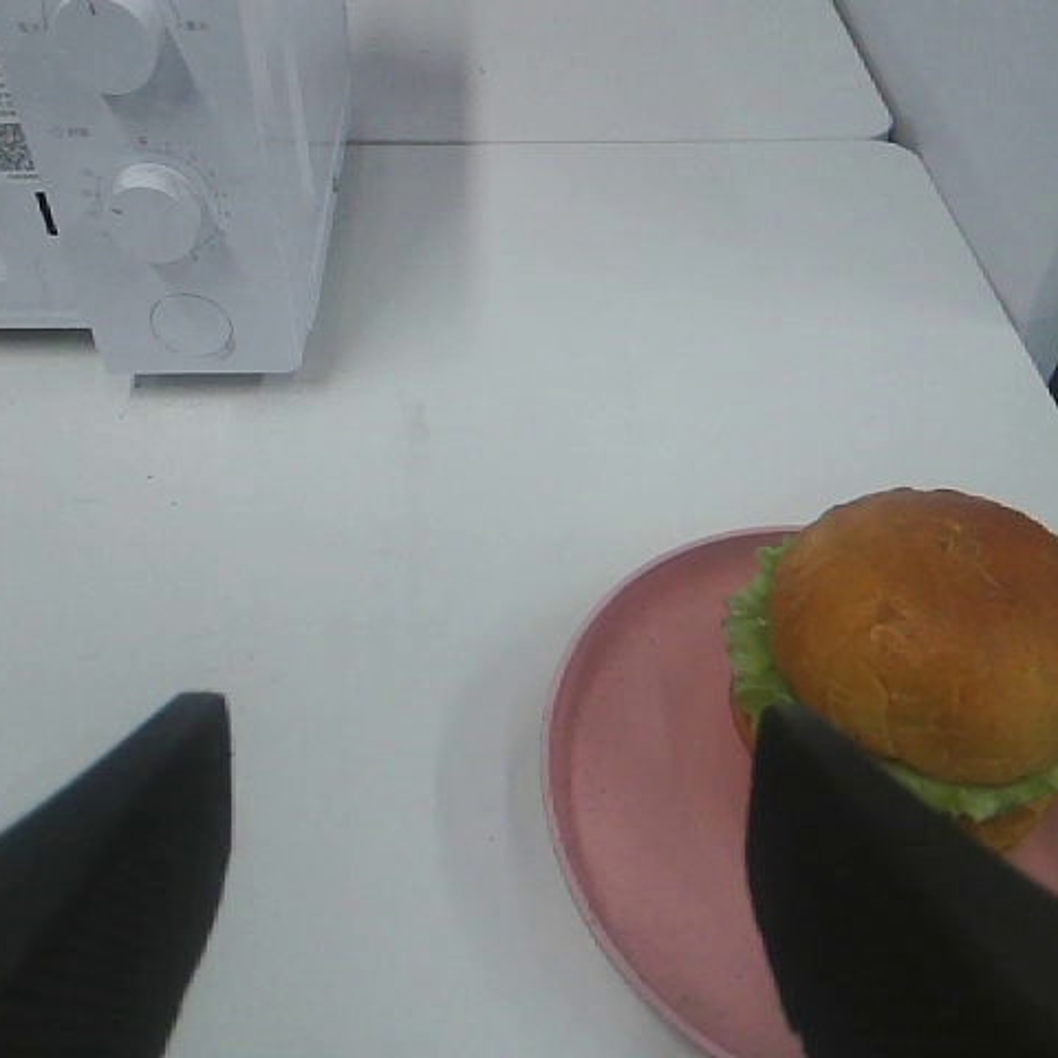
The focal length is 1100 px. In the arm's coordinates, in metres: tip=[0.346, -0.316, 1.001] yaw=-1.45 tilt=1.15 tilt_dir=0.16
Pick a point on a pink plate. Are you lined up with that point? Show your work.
Pink plate: at (642, 770)
Going straight down, the gripper lands: below the image
Error right in the image: about 0.037 m
Error up in the image: about 0.128 m
Image right, in the arm's axes = (cos(yaw), sin(yaw)) = (cos(-1.45), sin(-1.45)) = (0.121, -0.993)
Image up, in the arm's axes = (-sin(yaw), cos(yaw)) = (0.993, 0.121)
Move = error right * image right + error up * image up = 0.037 * (0.121, -0.993) + 0.128 * (0.993, 0.121) = (0.132, -0.021) m
Goal = tip + move = (0.346, -0.316) + (0.132, -0.021) = (0.478, -0.337) m
Length of the move = sqrt(0.132^2 + (-0.021)^2) = 0.134 m
Lined up (within 0.02 m)? 0.134 >= 0.02, so no
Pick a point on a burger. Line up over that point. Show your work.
Burger: at (931, 627)
Going straight down, the gripper lands: below the image
Error right in the image: about 0.111 m
Error up in the image: about 0.123 m
Image right, in the arm's axes = (cos(yaw), sin(yaw)) = (cos(-1.45), sin(-1.45)) = (0.121, -0.993)
Image up, in the arm's axes = (-sin(yaw), cos(yaw)) = (0.993, 0.121)
Move = error right * image right + error up * image up = 0.111 * (0.121, -0.993) + 0.123 * (0.993, 0.121) = (0.136, -0.095) m
Goal = tip + move = (0.346, -0.316) + (0.136, -0.095) = (0.482, -0.411) m
Length of the move = sqrt(0.136^2 + (-0.095)^2) = 0.166 m
Lined up to begin with (within 0.02 m)? 0.166 >= 0.02, so no
